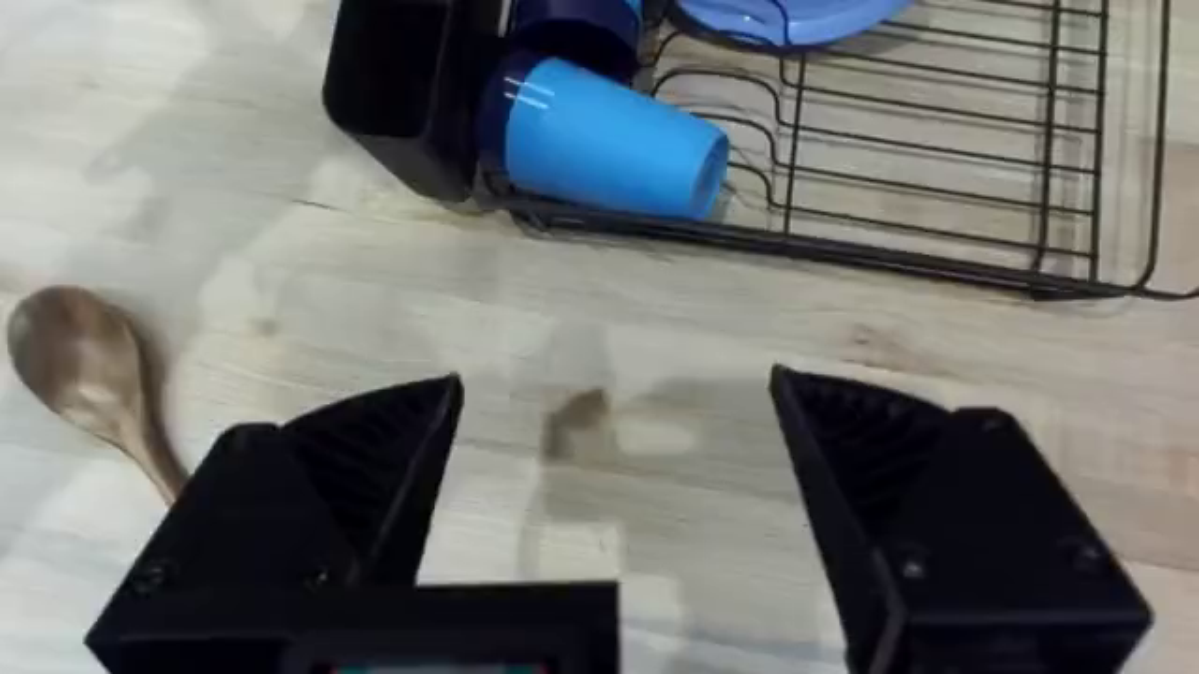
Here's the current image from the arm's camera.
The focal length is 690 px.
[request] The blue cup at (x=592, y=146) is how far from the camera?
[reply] ~34.7 cm.
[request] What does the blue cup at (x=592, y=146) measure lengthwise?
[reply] ~13.2 cm.
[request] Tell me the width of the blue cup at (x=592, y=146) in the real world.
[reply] ~6.2 cm.
